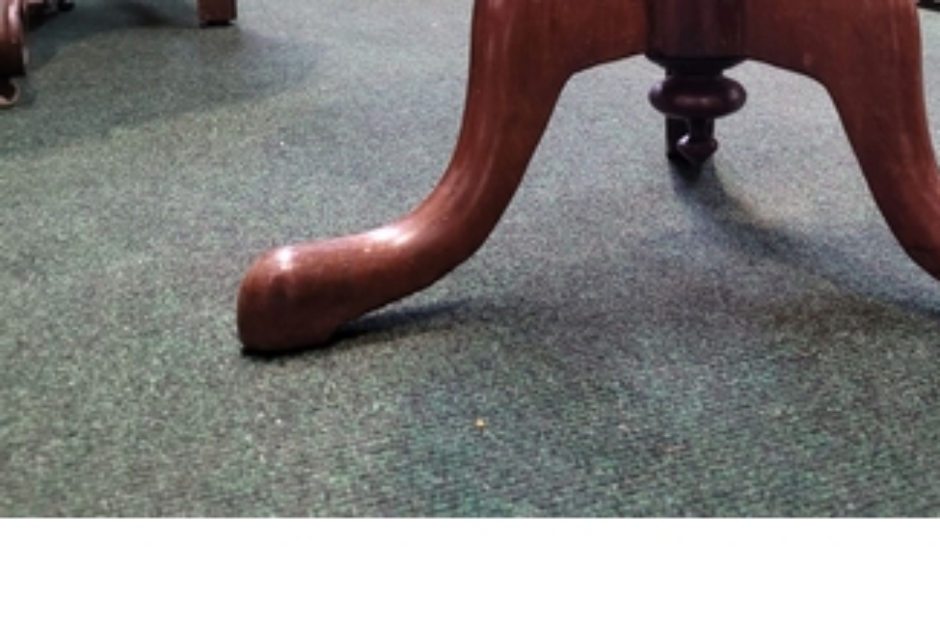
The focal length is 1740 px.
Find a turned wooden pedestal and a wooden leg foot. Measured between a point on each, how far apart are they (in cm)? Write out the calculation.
Turned wooden pedestal: at (698, 30), depth ≈ 124.9 cm
Wooden leg foot: at (903, 137), depth ≈ 123.1 cm
Difference in the image plane ≈ 16.4 cm
Depth difference = 124.9 − 123.1 = 1.8 cm
Distance = √(difference in the image plane² + depth difference²) = √(16.4² + 1.8²) = 16.5 cm
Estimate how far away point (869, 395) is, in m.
1.19
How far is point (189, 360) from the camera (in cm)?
121.1
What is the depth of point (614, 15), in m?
1.24
